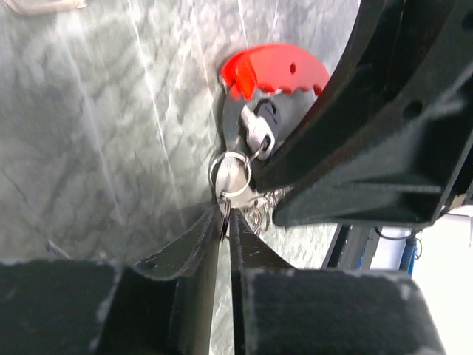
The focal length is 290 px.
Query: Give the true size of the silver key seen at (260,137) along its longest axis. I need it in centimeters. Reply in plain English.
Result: My estimate is 3.4 cm.
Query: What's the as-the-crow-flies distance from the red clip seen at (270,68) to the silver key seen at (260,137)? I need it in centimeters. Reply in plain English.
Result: Just about 4.0 cm.
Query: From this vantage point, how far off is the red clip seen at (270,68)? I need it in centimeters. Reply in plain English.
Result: Close to 16.7 cm.
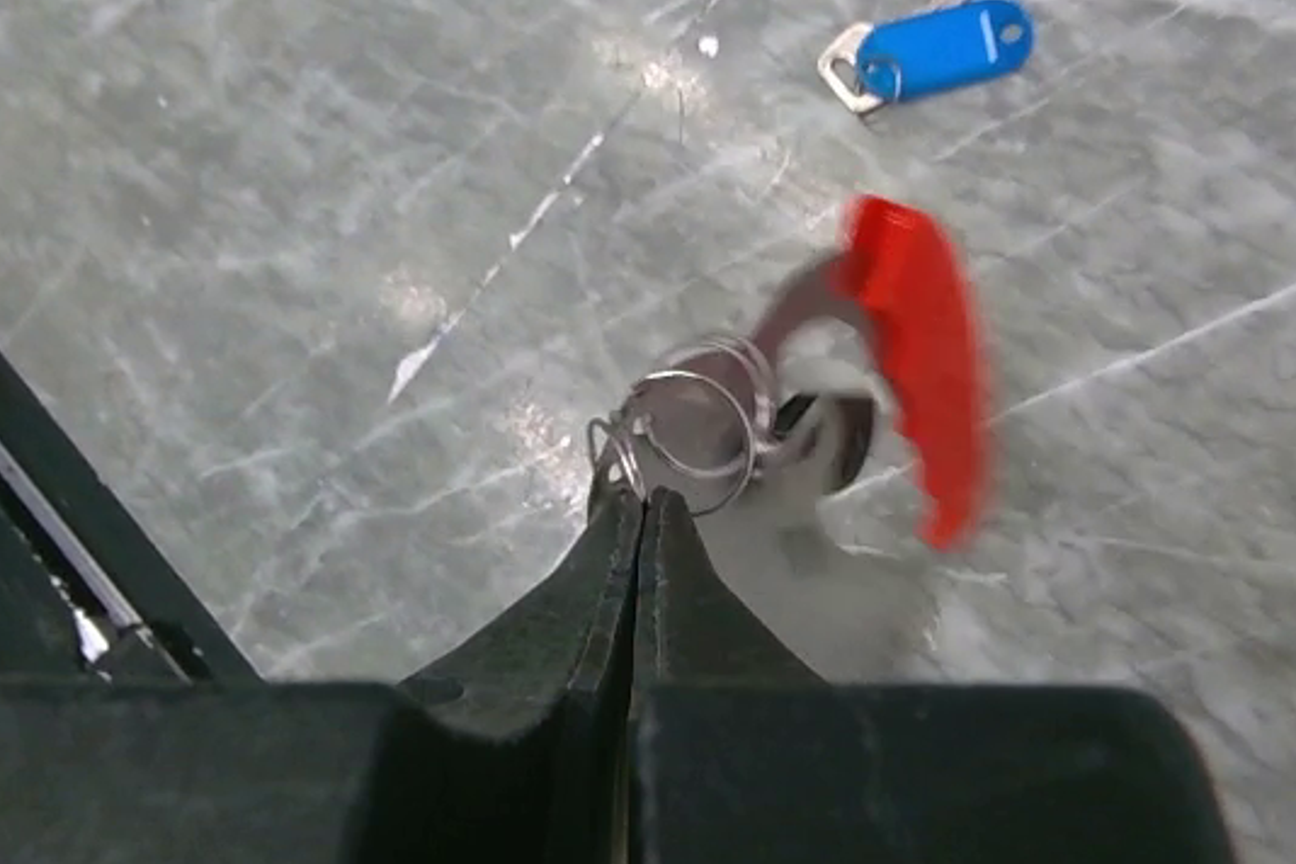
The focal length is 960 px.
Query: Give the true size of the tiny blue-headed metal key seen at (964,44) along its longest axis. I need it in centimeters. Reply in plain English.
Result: My estimate is 5.8 cm.
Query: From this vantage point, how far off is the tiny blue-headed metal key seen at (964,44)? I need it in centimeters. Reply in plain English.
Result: Close to 26.5 cm.
